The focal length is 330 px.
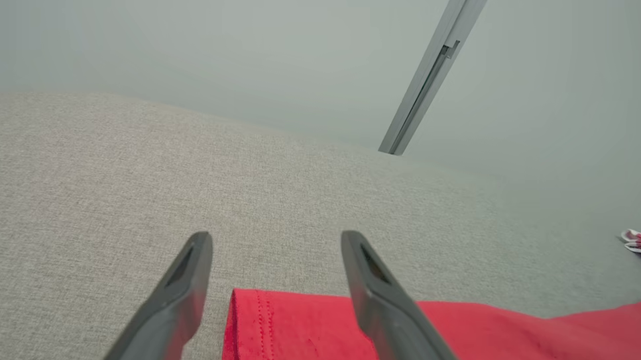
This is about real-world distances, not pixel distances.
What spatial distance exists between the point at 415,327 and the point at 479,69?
71.8 cm

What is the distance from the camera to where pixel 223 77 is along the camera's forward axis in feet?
2.056

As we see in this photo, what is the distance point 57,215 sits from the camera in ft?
0.668

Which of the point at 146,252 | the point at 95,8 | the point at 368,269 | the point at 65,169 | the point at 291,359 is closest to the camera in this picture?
the point at 368,269

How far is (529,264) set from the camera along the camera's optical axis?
322 mm

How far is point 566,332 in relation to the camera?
21.9cm

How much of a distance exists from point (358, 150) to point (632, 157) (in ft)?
2.525

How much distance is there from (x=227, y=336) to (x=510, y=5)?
70.8 centimetres

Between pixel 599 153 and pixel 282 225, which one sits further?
pixel 599 153

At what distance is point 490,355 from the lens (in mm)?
187

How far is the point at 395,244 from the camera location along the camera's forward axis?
0.283 m

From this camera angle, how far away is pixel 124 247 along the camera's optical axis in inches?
7.82

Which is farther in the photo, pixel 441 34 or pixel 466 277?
pixel 441 34

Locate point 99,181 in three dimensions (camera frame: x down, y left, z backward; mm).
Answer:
(1, 176, -242)

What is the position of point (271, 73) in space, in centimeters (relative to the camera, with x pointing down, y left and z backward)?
(-20.6, 9.6, -63.6)

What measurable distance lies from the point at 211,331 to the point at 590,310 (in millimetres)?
319

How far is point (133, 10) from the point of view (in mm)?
536

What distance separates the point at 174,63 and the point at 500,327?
2.081 feet

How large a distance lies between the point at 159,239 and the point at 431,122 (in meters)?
0.658

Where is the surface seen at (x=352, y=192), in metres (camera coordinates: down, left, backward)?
(0.013, -0.031, -0.336)

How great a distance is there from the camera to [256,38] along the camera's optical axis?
595 mm

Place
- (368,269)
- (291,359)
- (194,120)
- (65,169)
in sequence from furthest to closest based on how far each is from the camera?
(194,120), (65,169), (291,359), (368,269)

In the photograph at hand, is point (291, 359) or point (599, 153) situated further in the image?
point (599, 153)
